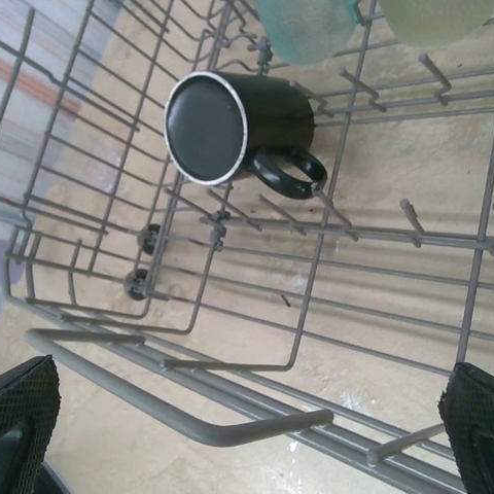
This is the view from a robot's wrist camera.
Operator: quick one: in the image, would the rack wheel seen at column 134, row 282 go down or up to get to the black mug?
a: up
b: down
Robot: a
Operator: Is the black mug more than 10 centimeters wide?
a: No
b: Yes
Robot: a
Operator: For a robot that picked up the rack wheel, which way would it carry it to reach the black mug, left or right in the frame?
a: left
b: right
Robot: b
